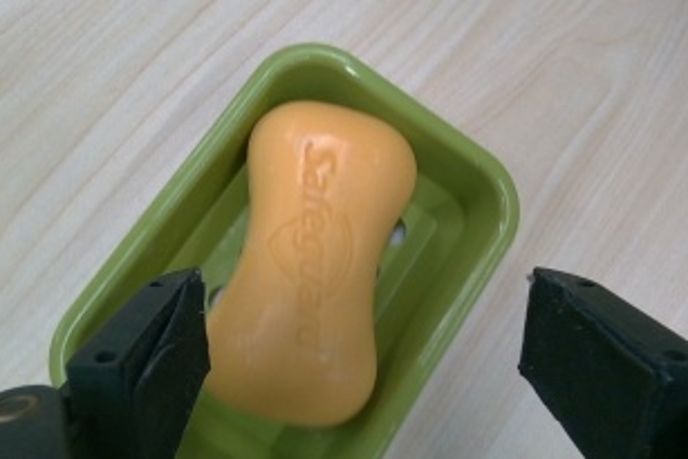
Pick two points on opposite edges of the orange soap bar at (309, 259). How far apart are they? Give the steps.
Actual size ≈ 8.8 cm
Edges: (277, 419), (340, 107)
Size in pixels = √((340 - 277)² + (419 - 107)²) = 318 px
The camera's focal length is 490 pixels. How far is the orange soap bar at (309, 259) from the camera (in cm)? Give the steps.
Depth = focal length × actual size / size in pixels = 490 × 8.8 / 318 = 13.6 cm
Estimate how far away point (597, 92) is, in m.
0.195
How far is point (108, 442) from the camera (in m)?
0.068
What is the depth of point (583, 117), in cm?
19.3
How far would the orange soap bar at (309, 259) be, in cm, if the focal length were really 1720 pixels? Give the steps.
Depth = focal length × actual size / size in pixels = 1720 × 8.8 / 318 = 47.6 cm
